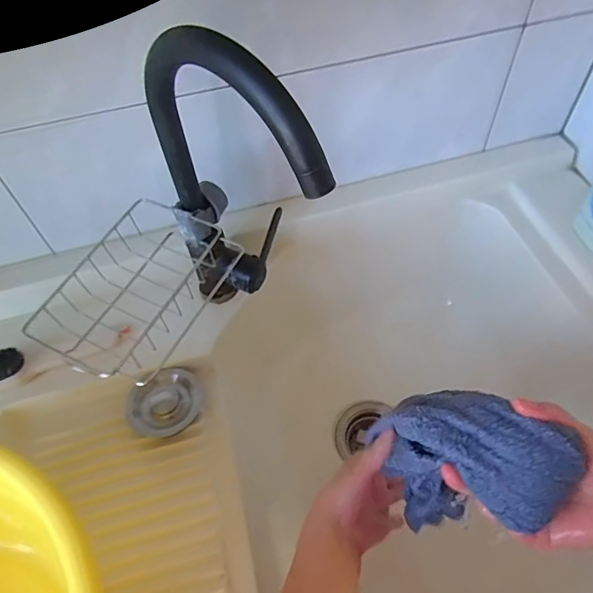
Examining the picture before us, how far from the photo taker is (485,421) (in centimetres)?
34.5

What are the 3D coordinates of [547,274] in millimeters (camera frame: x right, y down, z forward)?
(316, -27, 599)

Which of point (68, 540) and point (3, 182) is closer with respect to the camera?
point (68, 540)

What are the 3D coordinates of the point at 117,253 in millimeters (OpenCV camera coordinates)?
(-184, -45, 489)

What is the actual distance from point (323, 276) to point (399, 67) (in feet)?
0.897

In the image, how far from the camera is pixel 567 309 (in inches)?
22.57

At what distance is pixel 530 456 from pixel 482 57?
472mm

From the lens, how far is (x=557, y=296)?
58.5 cm

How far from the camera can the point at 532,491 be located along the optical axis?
0.309 m

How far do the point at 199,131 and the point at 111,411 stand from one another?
1.138 feet

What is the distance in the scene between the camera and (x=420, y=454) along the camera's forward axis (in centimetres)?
36.1

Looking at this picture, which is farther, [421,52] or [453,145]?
[453,145]

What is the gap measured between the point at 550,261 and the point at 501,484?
38.3 cm

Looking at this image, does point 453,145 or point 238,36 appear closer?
point 238,36

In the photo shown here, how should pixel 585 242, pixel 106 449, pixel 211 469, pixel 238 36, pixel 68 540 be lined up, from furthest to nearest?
1. pixel 585 242
2. pixel 106 449
3. pixel 211 469
4. pixel 238 36
5. pixel 68 540

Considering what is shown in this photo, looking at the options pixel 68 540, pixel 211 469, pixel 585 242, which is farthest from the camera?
pixel 585 242

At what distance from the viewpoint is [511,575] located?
504mm

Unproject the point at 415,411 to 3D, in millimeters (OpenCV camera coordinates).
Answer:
(96, 93, 385)

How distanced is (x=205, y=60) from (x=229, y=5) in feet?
0.576

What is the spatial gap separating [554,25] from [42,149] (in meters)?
0.591

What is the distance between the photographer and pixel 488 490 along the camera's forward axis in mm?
320

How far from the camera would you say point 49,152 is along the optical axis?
50.1 centimetres

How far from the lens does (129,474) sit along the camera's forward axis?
0.527m
